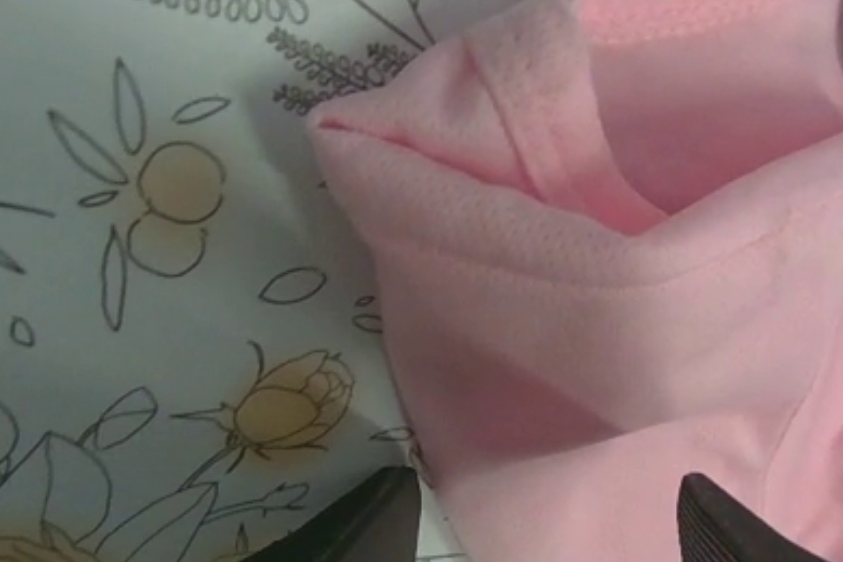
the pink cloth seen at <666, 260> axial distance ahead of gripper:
0.7 cm.
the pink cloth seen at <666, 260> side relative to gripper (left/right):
Right.
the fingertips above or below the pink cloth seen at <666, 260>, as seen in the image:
Below.
